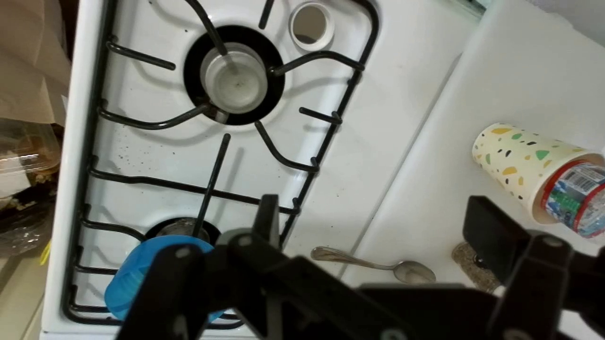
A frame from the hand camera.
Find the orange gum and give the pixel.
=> There isn't an orange gum in this view.
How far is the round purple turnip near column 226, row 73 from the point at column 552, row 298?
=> I can't answer that: there isn't a round purple turnip in the photo.
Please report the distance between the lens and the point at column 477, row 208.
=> The point at column 477, row 208 sits about 0.147 metres away.
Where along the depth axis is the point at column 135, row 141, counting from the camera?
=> Somewhere near 0.359 metres.
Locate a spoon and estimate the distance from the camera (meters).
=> column 413, row 273, 0.508 metres
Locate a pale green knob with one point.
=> I'd need a view that shows the pale green knob, and this one doesn't.
